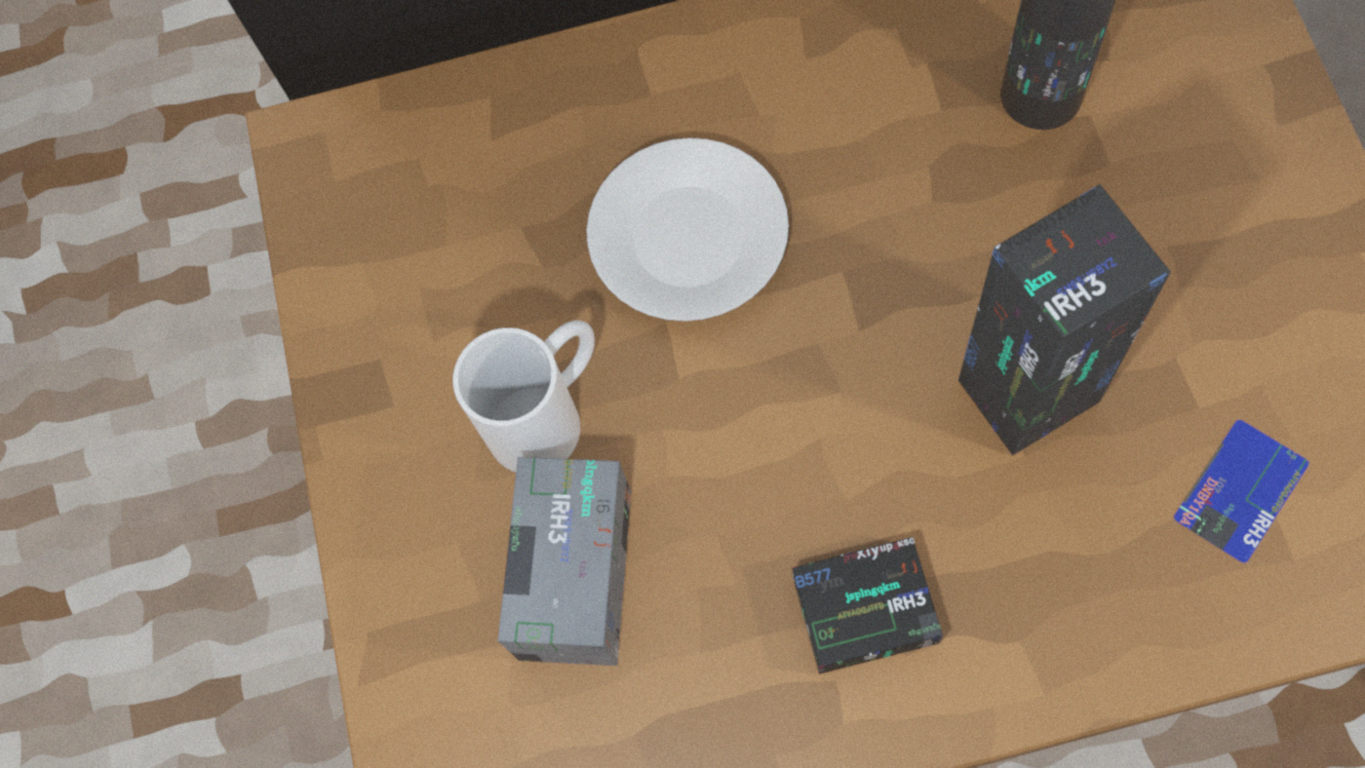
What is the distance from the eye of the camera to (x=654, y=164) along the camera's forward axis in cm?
110.1

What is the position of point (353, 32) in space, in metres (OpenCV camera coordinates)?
(-0.293, -0.312, 1.331)

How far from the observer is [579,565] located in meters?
0.940

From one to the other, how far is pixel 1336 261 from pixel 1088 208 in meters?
0.311

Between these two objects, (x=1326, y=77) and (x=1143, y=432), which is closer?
(x=1143, y=432)

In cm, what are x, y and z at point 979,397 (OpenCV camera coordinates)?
(20.1, 0.9, 101.4)

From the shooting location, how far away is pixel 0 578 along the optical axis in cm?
180.0

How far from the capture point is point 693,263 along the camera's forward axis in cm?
108.2

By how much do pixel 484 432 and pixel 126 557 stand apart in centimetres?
100.4

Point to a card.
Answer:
(1241,490)

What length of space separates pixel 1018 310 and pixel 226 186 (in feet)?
4.517

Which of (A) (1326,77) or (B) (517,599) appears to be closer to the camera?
(B) (517,599)

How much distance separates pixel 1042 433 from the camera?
3.306 feet

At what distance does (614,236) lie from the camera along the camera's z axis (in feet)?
3.566

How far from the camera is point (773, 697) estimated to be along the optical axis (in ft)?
3.199

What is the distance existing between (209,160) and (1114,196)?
1.309 metres

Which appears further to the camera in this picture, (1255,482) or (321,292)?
(321,292)

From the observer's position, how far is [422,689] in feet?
3.263
